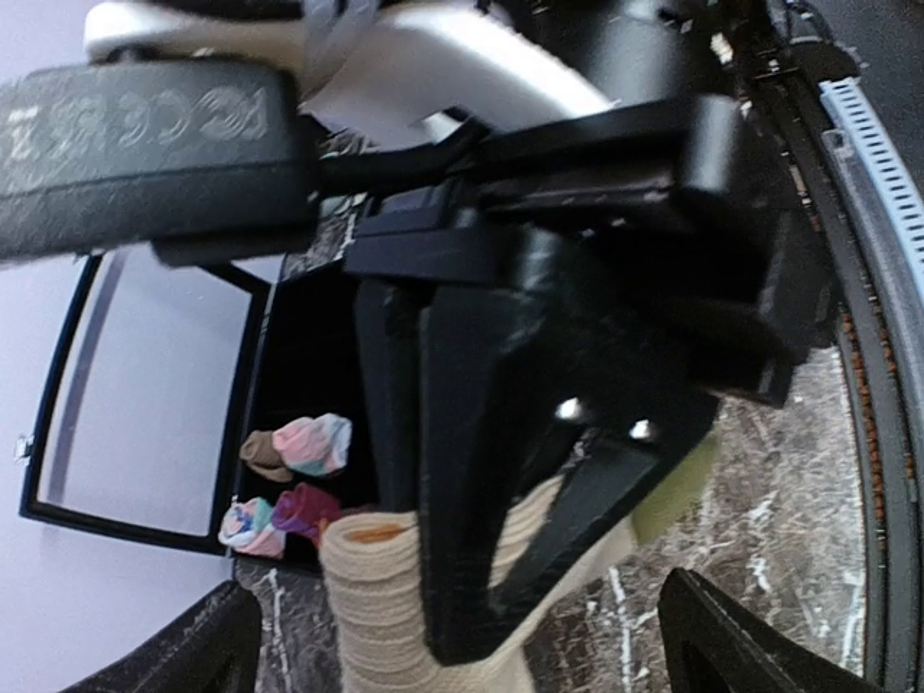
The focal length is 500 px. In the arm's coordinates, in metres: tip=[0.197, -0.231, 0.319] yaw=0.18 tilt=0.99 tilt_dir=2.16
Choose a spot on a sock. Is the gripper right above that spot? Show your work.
Sock: at (312, 446)
Spot straight below the gripper: (462, 611)
Error right in the image: about -0.297 m
Error up in the image: about 0.125 m
Image right, in the arm's axes = (cos(yaw), sin(yaw)) = (cos(0.18), sin(0.18)) = (0.984, 0.179)
Image up, in the arm's axes = (-sin(yaw), cos(yaw)) = (-0.179, 0.984)
Move = error right * image right + error up * image up = -0.297 * (0.984, 0.179) + 0.125 * (-0.179, 0.984) = (-0.315, 0.070) m
Target = tip + move = (0.197, -0.231) + (-0.315, 0.070) = (-0.118, -0.161) m
Length of the move = sqrt((-0.315)^2 + 0.070^2) = 0.323 m
Lined up (within 0.02 m)? 0.323 >= 0.02, so no
